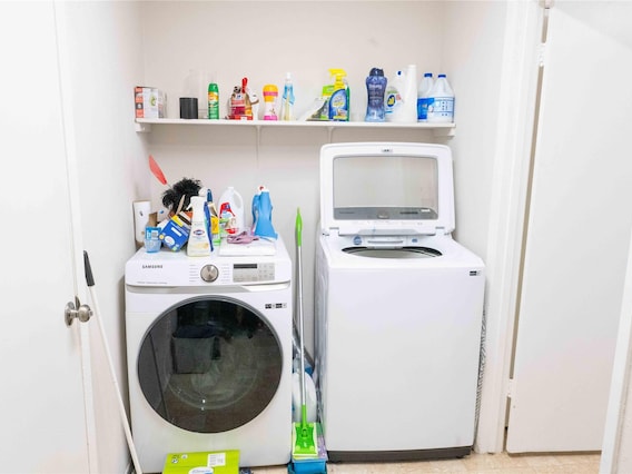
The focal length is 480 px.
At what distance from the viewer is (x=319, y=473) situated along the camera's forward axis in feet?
6.62

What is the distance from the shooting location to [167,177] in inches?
99.0

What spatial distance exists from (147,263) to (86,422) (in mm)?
624

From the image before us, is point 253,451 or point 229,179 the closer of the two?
point 253,451

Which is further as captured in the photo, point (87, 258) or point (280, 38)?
point (280, 38)

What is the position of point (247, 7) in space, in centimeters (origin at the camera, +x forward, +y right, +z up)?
(242, -35, 116)

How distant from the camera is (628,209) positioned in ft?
6.49

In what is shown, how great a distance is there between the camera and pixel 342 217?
2326mm

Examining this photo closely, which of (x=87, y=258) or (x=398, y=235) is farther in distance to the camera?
(x=398, y=235)

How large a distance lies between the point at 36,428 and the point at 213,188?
1631 mm

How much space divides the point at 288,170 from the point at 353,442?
4.52ft

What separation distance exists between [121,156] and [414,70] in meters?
1.43

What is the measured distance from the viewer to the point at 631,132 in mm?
1917

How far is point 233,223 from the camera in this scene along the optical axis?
2.26 metres

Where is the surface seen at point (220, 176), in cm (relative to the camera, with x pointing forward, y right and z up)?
(254, -51, 32)

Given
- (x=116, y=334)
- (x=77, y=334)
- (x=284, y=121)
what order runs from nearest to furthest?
(x=77, y=334), (x=116, y=334), (x=284, y=121)

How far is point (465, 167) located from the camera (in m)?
2.29

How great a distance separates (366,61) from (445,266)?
4.00ft

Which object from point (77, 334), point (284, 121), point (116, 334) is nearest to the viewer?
point (77, 334)

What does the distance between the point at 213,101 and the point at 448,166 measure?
1.18 metres

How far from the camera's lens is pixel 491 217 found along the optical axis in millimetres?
2028

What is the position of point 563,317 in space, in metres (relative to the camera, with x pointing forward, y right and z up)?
(2.03, 1.04, -0.34)

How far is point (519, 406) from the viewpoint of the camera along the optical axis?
211 cm
